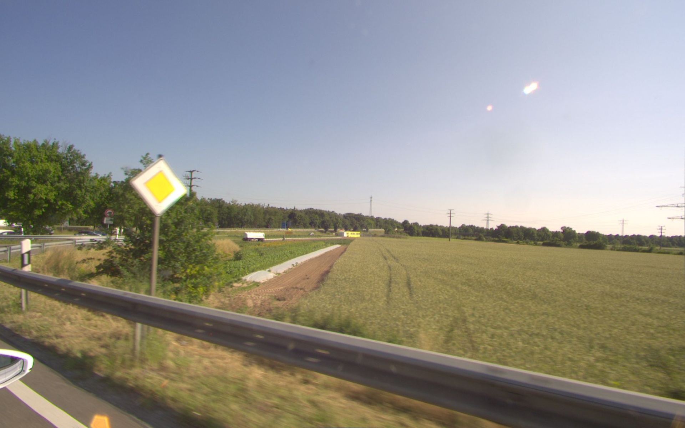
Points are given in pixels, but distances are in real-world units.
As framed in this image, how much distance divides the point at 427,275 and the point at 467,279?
310cm

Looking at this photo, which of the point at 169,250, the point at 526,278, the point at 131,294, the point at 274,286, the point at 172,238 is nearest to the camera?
the point at 131,294

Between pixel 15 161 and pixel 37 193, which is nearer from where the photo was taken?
pixel 15 161

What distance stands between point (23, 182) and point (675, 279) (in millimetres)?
61666

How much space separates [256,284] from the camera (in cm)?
2759

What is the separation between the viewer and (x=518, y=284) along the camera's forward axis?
24390 mm

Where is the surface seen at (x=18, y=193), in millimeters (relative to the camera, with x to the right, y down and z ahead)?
(-30576, -2482, 33002)

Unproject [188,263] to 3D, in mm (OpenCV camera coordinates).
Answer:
(-5882, 1564, 13320)

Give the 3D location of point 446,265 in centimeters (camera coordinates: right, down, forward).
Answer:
(1110, 470, 3766)

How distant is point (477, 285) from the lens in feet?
82.7

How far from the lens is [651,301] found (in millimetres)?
20134

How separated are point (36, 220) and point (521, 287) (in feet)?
148

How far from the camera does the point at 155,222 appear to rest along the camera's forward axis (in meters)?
12.6

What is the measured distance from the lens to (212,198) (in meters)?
5.37

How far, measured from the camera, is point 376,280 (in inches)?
1018

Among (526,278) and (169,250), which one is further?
(526,278)

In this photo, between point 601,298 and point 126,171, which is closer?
point 126,171

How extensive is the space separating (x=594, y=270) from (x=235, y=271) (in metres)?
39.0

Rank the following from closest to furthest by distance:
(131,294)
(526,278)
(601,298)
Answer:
1. (131,294)
2. (601,298)
3. (526,278)

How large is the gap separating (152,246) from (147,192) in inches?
360

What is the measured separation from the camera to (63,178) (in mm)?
37046

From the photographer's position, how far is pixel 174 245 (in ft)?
38.0

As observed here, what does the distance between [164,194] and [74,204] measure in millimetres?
38705
